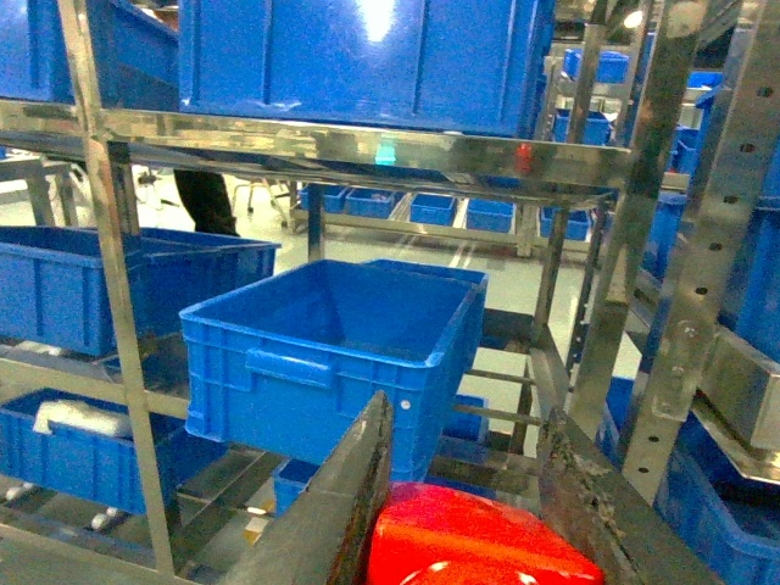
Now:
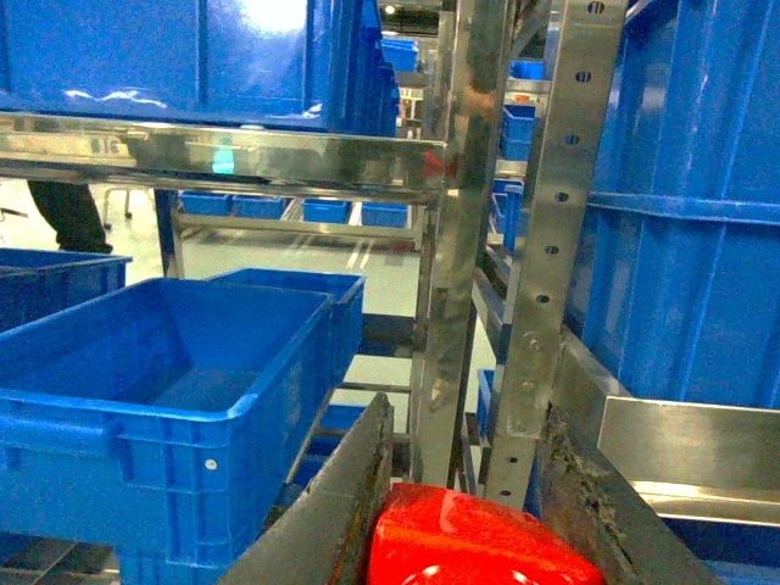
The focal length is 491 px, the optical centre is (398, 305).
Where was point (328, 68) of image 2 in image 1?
[521, 84]
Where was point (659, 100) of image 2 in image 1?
out of view
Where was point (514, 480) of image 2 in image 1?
[653, 458]
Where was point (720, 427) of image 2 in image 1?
out of view
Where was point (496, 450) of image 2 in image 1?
[639, 428]
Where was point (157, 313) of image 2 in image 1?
[320, 290]
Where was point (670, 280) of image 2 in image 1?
out of view
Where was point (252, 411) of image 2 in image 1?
[438, 366]
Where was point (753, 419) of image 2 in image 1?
out of view
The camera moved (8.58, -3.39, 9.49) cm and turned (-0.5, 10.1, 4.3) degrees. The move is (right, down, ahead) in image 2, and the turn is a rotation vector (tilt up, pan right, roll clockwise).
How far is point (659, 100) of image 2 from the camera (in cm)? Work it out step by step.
In image 1: out of view, so can't triangulate
Depth ≈ 38.1 cm
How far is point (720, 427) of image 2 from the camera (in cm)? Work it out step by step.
In image 1: out of view, so can't triangulate
Depth ≈ 37.3 cm
